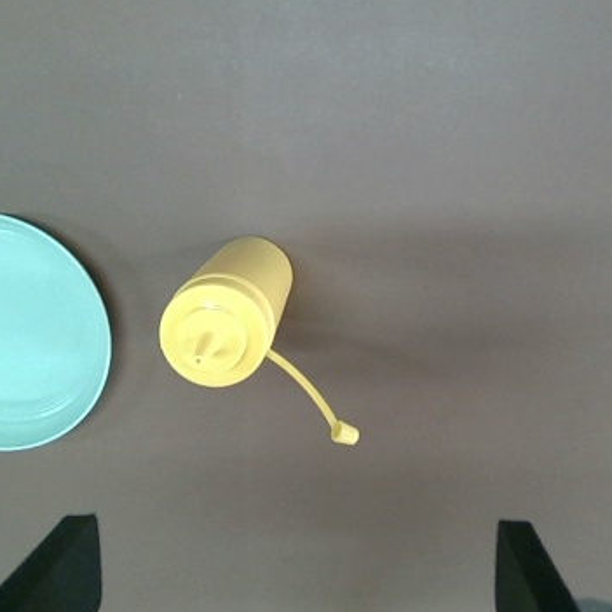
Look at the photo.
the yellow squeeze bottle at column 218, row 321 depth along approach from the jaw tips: 0.215 metres.
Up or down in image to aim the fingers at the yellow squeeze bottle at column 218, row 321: Up.
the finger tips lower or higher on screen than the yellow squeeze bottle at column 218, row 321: Lower.
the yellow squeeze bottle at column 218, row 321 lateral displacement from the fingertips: Left: 0.060 metres.
